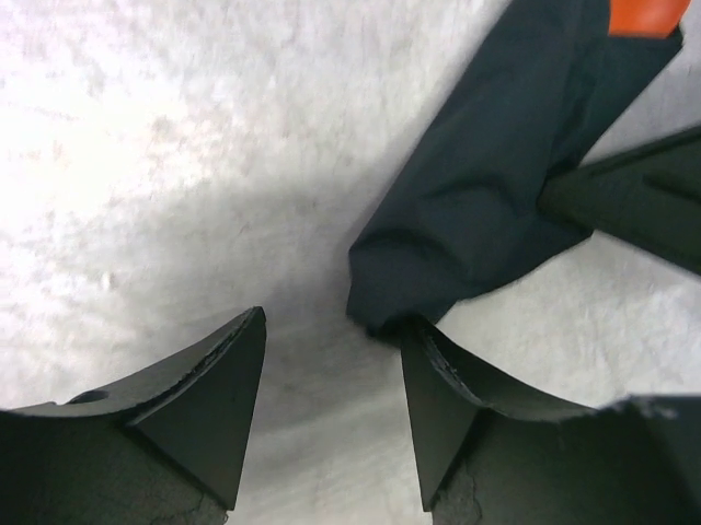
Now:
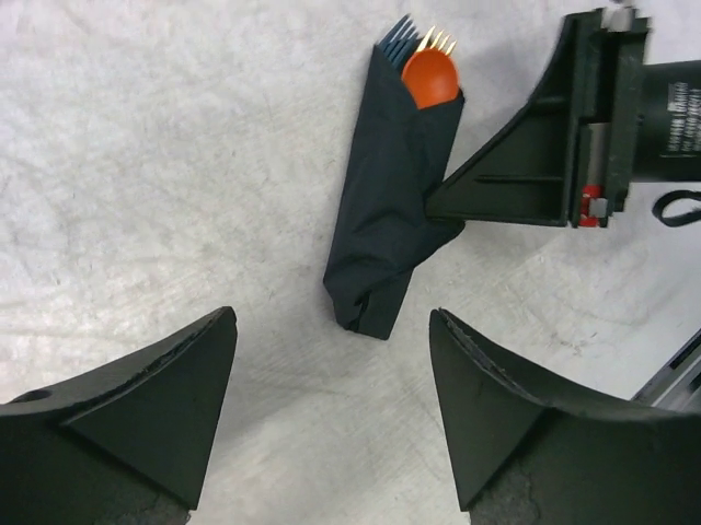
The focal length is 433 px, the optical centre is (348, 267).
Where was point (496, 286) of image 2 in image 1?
[574, 307]
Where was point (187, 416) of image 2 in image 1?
on the gripper
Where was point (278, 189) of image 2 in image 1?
[306, 62]
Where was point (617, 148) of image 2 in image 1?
out of view
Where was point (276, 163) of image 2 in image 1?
[316, 16]
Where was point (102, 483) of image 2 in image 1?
on the gripper
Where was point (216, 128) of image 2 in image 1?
out of view
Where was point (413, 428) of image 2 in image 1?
[388, 460]
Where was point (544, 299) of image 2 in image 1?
[629, 342]
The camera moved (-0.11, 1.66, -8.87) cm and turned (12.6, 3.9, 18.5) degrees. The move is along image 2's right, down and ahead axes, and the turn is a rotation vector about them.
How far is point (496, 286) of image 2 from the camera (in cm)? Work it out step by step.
In image 1: (574, 307)
Lens distortion: small
Without the rotation = (574, 307) rotated by (-12.6, -3.9, -18.5) degrees = (560, 332)
Parallax in x = 560 - 496 = 64 px
Pixels from centre = 560 - 348 = 212 px
Depth = (focal length * move right - pixels from centre * move ahead) / parallax = (433 * (-0.11) - 212 * (-8.87)) / 64 = (-47.63 - (-1880.44)) / 64 = 1832.81 / 64 = 28.6 cm
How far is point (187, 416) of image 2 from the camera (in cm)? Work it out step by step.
In image 1: it moves with the camera, so can't triangulate
Depth ≈ 10.5 cm
